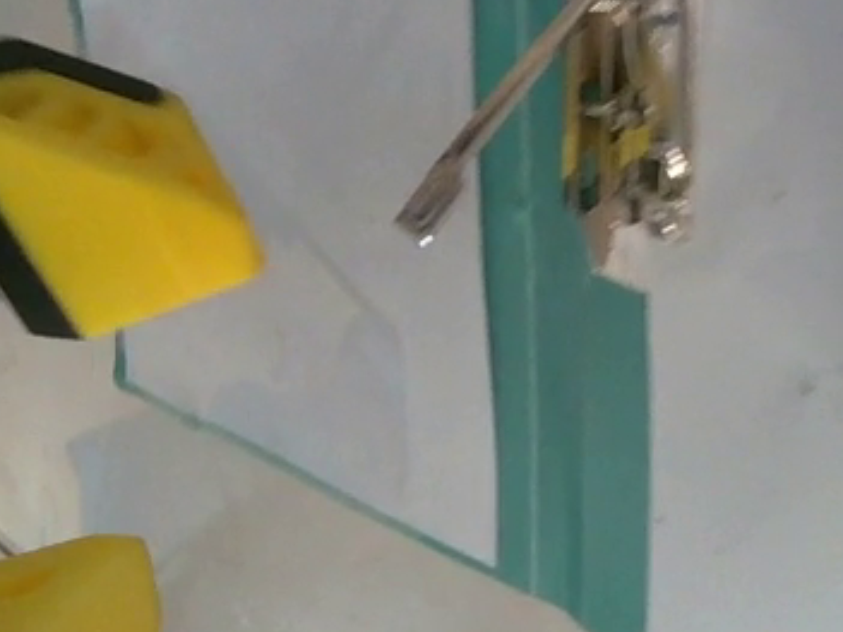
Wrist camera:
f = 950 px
Query: Do you know how far the fingertips are from the metal clip (centimetres)?
Result: 13.4 cm
